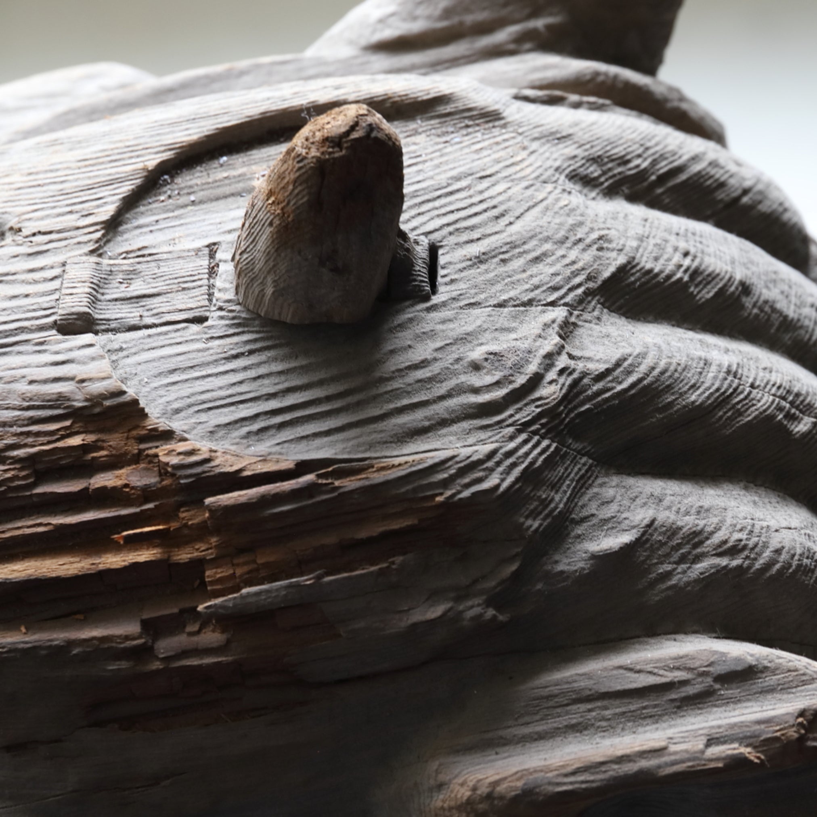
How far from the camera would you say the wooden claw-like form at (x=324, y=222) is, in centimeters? 45.5
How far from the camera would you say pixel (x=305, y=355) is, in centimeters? 49.0
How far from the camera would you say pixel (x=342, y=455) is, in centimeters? 46.7
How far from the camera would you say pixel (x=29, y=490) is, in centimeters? 47.4
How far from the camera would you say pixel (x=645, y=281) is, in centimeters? 54.7
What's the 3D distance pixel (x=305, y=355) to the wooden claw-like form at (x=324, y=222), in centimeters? 5.8
